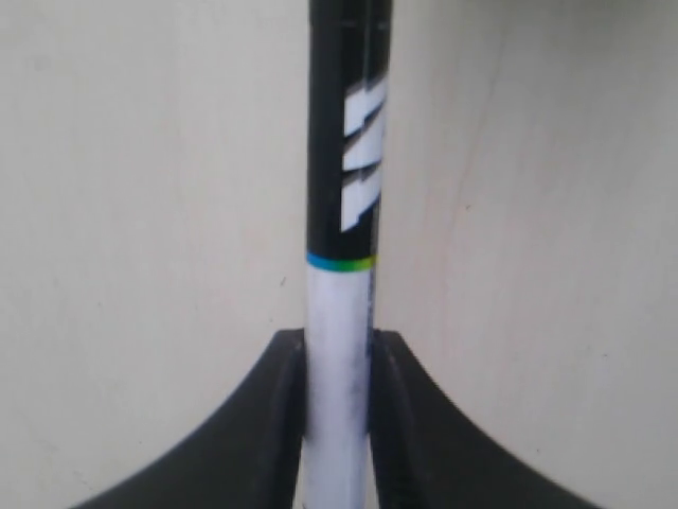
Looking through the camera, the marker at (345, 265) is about 0.093m away.
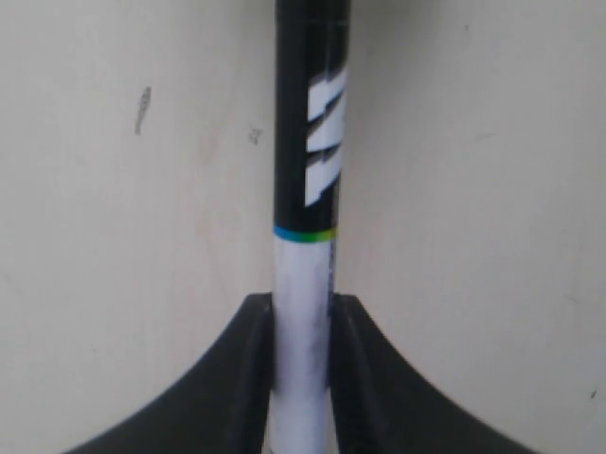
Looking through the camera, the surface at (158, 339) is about 0.153m away.
